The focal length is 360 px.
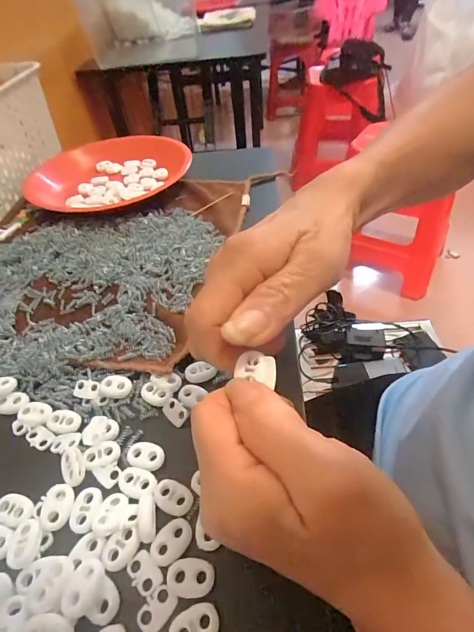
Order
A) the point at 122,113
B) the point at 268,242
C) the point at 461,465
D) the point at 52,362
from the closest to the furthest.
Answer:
the point at 268,242 < the point at 461,465 < the point at 52,362 < the point at 122,113

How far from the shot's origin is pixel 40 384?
25.5cm

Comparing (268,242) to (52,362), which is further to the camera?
(52,362)

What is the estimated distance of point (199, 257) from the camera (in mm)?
330

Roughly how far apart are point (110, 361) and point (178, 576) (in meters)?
0.142

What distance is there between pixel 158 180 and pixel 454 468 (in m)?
0.418

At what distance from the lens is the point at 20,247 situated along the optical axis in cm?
36.6

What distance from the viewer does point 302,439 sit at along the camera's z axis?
13.0 cm

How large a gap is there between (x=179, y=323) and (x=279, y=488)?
0.576 feet

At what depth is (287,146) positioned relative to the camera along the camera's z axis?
93.56 inches

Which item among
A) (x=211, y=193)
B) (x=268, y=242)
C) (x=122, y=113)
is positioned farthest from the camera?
(x=122, y=113)

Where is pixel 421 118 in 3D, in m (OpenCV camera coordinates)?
(0.135, -0.144, 0.262)

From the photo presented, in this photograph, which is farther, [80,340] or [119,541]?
[80,340]

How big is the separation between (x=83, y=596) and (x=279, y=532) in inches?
4.25

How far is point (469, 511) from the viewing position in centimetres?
21.4

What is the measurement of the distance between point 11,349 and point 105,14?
47.35 inches

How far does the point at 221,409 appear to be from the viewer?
0.152 metres

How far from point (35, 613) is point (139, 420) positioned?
0.329 ft

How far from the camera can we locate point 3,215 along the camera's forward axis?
0.422m

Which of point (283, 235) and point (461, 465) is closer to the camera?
point (283, 235)

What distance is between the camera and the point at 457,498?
223 millimetres

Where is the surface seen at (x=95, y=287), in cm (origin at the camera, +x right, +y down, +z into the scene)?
(-12.7, -2.6, 31.8)

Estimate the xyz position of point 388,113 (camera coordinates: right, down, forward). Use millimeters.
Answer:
(895, -1199, 2124)
